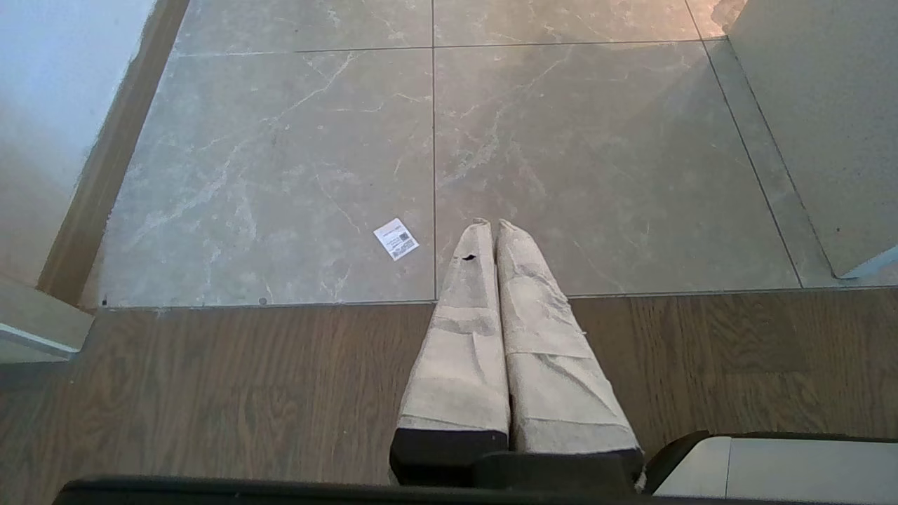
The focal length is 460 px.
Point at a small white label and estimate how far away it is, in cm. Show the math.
Location: (397, 240)
Endpoints: (385, 224), (407, 253)
Apparent size = sqrt((407 - 385)**2 + (253 - 224)**2) = 36 px
True size ~ 6.7 cm
Distance = focal length * true size / apparent size = 460 * 6.7 / 36 = 85.6 cm
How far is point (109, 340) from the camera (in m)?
0.73
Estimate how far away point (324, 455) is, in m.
0.64
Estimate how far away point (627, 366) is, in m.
0.70
